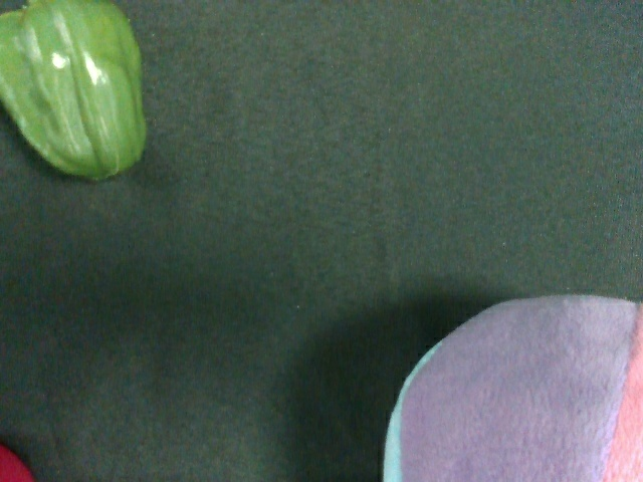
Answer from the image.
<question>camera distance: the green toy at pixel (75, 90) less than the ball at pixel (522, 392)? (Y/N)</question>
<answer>N</answer>
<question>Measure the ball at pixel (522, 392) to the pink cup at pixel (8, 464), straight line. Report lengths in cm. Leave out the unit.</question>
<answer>17.9</answer>
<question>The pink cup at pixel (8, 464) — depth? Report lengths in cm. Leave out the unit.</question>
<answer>21.8</answer>
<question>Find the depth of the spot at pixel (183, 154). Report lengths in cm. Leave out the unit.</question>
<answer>22.9</answer>
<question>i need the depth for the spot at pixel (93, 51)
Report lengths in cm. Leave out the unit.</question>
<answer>19.0</answer>
